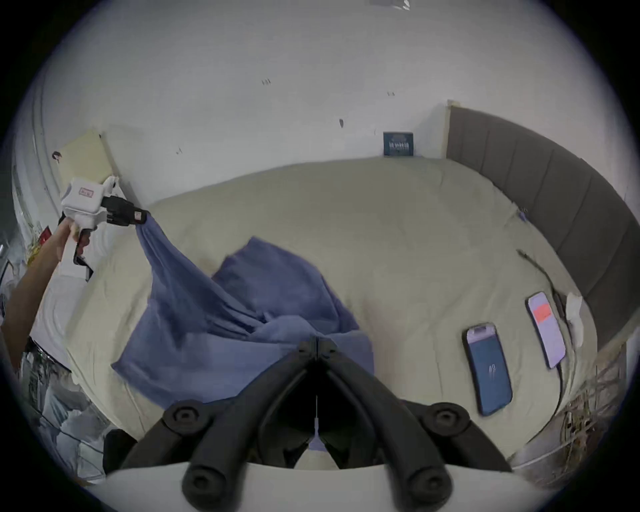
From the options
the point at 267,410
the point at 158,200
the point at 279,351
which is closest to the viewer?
the point at 267,410

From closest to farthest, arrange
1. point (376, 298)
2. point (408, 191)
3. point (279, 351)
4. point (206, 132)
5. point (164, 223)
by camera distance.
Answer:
point (279, 351)
point (376, 298)
point (408, 191)
point (164, 223)
point (206, 132)

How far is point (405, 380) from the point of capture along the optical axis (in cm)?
21.4

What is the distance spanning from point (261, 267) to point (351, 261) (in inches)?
7.29

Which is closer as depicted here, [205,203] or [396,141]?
[205,203]

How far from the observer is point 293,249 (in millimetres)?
424

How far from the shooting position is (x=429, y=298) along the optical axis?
29.5 cm

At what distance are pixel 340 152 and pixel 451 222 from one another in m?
0.73

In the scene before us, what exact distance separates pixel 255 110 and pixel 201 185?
1.925 feet

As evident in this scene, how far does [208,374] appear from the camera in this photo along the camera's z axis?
0.635 ft

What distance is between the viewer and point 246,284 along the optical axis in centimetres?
35.4

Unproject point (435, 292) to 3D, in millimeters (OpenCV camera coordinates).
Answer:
(210, 65, 299)

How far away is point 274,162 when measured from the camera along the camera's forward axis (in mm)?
956

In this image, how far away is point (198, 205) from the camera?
733mm

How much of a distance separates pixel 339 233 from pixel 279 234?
154mm

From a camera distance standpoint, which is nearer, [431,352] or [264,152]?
[431,352]

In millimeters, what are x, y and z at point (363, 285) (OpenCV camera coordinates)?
(79, 52, 336)

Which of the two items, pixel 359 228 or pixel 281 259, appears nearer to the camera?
pixel 281 259

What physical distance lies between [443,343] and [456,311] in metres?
0.07

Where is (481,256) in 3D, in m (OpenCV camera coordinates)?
(0.363, 0.001, 0.324)

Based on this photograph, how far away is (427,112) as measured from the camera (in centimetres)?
72.0

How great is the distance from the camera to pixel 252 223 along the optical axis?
0.53m

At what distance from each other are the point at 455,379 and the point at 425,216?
0.39 m
